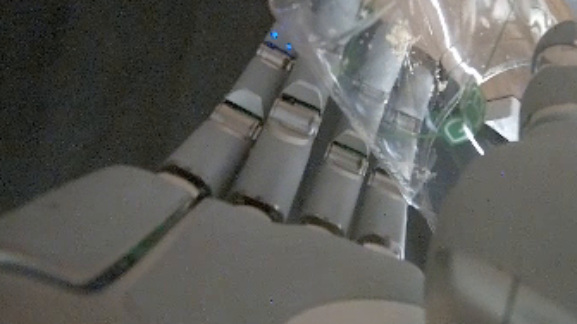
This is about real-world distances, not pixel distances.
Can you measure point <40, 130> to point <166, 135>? 0.103 meters
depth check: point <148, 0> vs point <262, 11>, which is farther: point <262, 11>
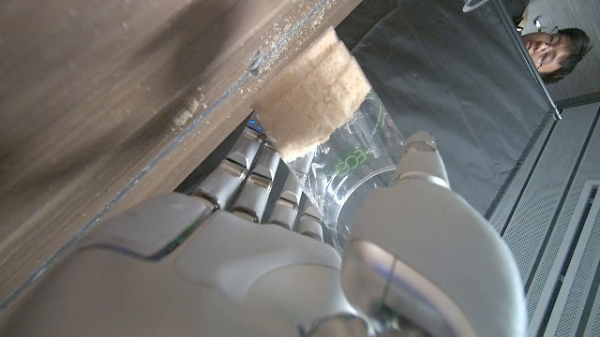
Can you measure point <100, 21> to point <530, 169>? 2.460 meters
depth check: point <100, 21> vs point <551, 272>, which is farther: point <551, 272>
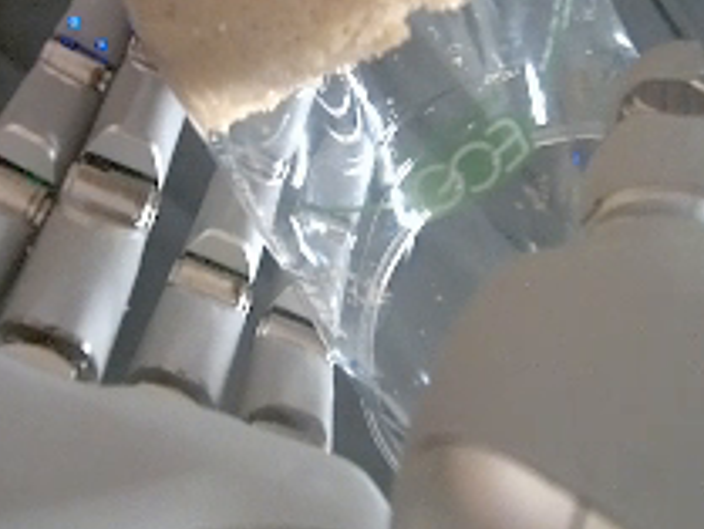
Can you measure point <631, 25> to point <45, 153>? 0.641 meters
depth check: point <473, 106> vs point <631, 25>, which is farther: point <631, 25>
